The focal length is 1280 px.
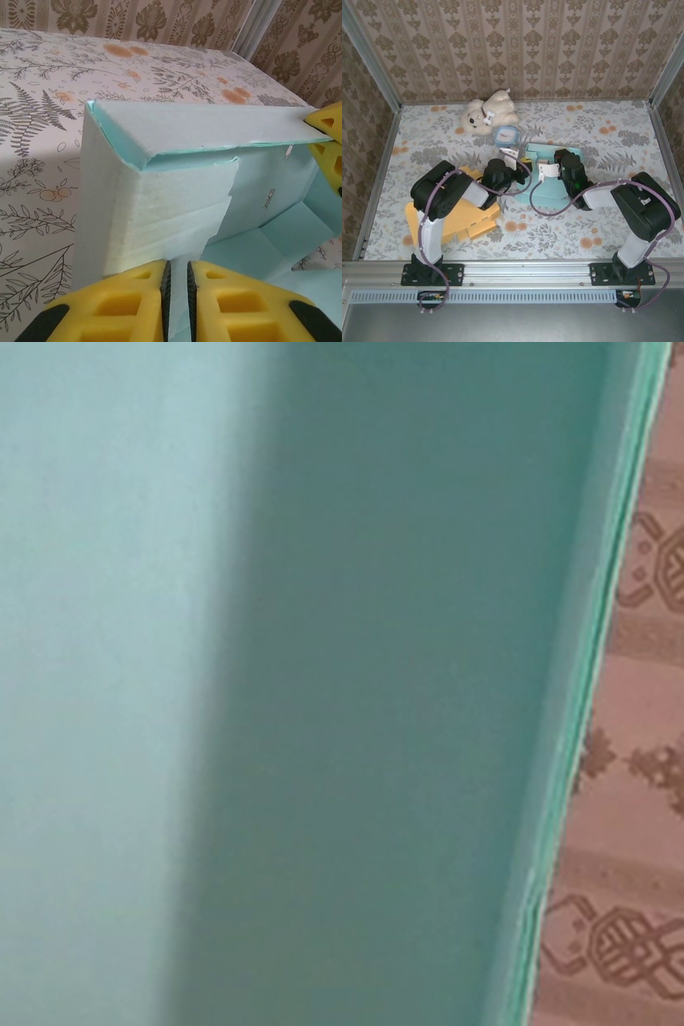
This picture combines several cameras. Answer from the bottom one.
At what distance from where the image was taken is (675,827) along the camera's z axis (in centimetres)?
45.3

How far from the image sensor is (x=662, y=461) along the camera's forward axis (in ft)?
1.424

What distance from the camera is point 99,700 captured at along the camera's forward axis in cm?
14.8

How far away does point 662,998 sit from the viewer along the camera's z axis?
18.32 inches

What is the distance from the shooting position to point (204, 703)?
0.476ft

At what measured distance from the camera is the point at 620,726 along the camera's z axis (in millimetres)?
454

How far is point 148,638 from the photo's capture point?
0.484ft

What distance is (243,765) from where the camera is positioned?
0.468 ft

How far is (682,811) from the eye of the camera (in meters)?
0.451
